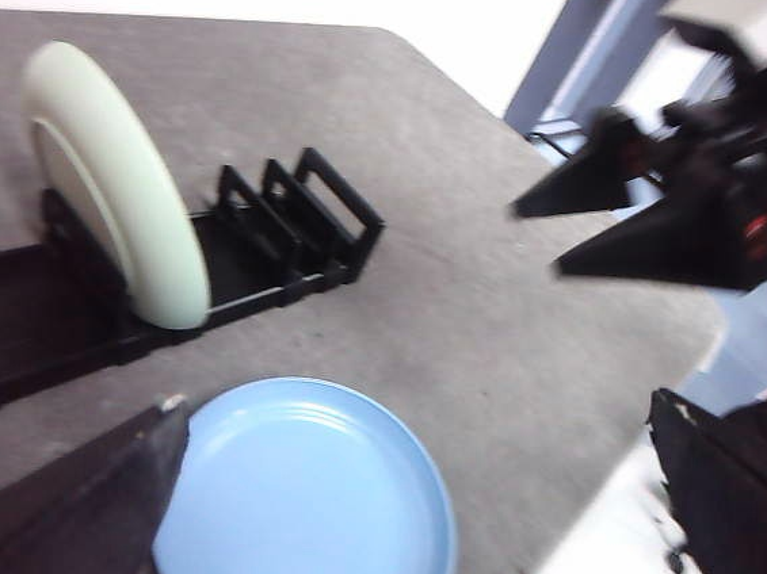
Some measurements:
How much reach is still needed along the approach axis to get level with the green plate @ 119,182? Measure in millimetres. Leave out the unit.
220
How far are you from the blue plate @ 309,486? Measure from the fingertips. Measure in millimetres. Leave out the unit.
345
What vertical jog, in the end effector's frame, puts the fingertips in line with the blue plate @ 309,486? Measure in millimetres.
228 down
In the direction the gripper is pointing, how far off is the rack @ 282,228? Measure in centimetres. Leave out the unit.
39.2
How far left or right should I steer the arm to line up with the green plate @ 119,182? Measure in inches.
6.4 to the left
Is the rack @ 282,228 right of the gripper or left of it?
left
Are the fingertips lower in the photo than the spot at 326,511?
no
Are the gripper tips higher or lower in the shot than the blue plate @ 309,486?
higher
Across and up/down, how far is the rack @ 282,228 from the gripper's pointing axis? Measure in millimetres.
118 to the left, then 83 down
